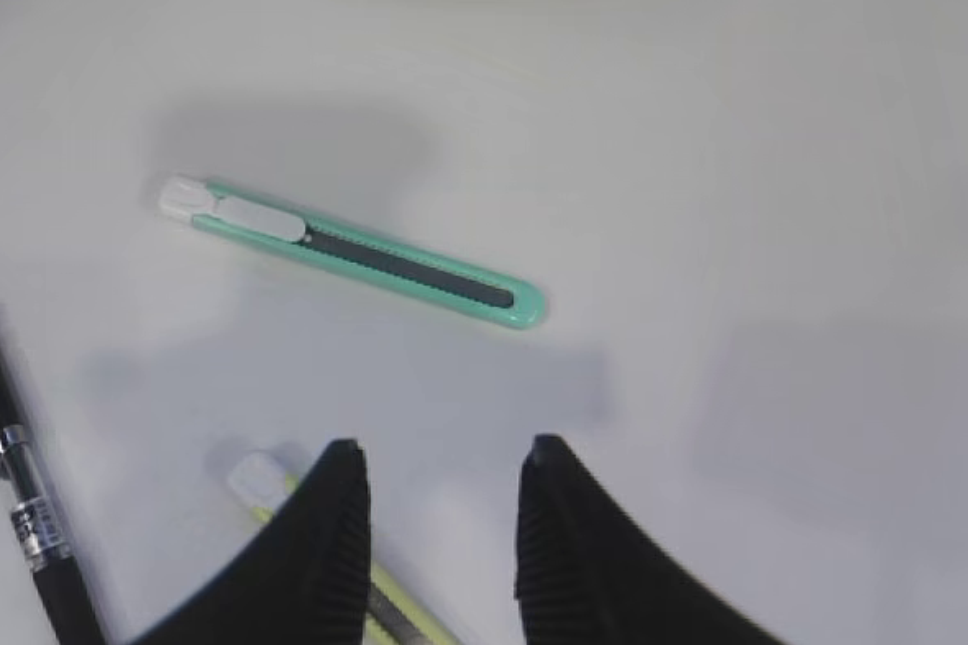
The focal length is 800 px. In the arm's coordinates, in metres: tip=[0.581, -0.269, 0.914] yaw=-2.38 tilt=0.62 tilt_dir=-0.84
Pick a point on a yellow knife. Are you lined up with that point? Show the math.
Yellow knife: at (412, 635)
Where the gripper would land if lowered vertically: (422, 454)
Error right in the picture ≈ -0.004 m
Error up in the picture ≈ -0.050 m
Picture right, in the arm's axes = (cos(yaw), sin(yaw)) = (cos(-2.38), sin(-2.38)) = (-0.724, -0.690)
Picture up, in the arm's axes = (-sin(yaw), cos(yaw)) = (0.690, -0.724)
Move = error right × picture right + error up × picture up = -0.004 × (-0.724, -0.690) + (-0.050) × (0.690, -0.724) = (-0.032, 0.039) m
Target = tip + move = (0.581, -0.269) + (-0.032, 0.039) = (0.549, -0.230) m
Length of the move = √((-0.032)² + 0.039²) = 0.050 m
Lined up (within 0.02 m)? 0.050 ≥ 0.02, so no
